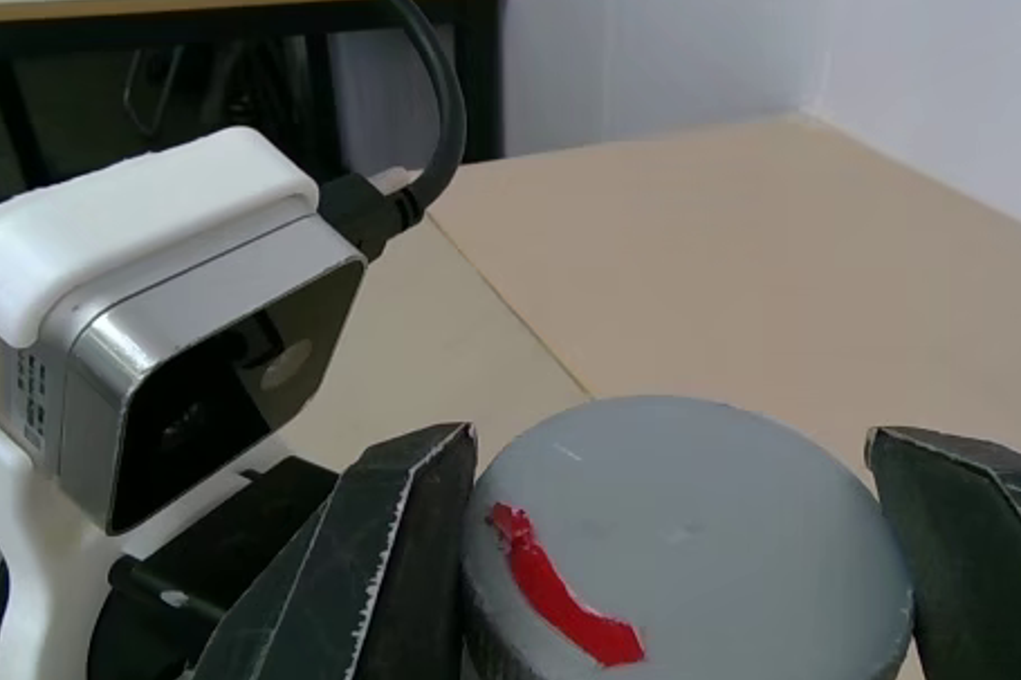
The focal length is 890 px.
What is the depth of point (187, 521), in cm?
16.0
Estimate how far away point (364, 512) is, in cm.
7.2
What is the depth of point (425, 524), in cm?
7.6
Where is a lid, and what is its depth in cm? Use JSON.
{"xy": [687, 591], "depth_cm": 8.4}
